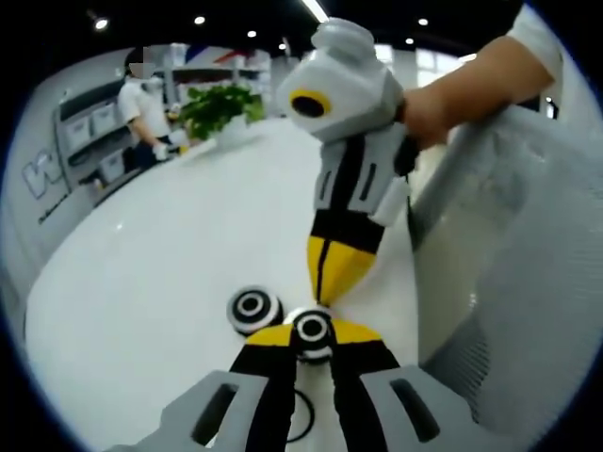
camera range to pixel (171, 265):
0.212 m
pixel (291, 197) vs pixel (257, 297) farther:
pixel (291, 197)
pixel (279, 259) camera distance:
0.207 m
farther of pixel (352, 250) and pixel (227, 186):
pixel (227, 186)
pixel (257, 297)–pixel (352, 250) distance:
0.081 m
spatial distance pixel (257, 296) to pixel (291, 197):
0.198 m
